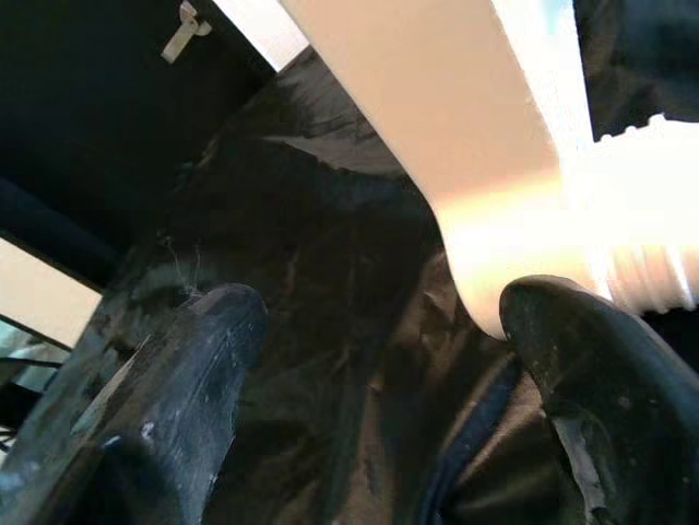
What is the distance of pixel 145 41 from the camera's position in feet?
2.586

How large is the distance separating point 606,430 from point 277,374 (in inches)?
6.24

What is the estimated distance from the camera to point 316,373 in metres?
0.187

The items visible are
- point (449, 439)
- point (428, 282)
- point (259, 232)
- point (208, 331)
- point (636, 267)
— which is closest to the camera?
point (208, 331)

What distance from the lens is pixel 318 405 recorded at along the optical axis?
17.3 cm

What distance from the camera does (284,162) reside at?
386mm

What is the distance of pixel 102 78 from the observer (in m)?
0.824

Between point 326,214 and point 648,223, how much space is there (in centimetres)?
19.8

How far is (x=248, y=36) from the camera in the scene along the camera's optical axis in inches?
28.31

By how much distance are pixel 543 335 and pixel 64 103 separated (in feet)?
3.333

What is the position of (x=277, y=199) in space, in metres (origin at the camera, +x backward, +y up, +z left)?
(-0.341, 0.044, 0.057)

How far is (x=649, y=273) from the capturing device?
95mm

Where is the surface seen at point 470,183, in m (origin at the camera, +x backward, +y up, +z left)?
(-0.105, 0.017, -0.028)

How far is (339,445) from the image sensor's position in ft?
0.500

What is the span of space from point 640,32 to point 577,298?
0.155 meters

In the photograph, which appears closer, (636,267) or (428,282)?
(636,267)

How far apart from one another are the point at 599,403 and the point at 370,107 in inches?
2.78

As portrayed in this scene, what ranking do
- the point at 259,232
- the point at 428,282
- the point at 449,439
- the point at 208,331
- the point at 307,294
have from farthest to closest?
the point at 259,232
the point at 307,294
the point at 428,282
the point at 449,439
the point at 208,331

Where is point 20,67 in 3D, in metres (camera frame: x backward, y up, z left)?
(-0.821, 0.352, 0.618)

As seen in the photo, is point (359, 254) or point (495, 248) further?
point (359, 254)

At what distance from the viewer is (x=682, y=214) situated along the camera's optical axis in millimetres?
90

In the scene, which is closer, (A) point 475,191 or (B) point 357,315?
(A) point 475,191

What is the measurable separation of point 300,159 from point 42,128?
0.792 meters
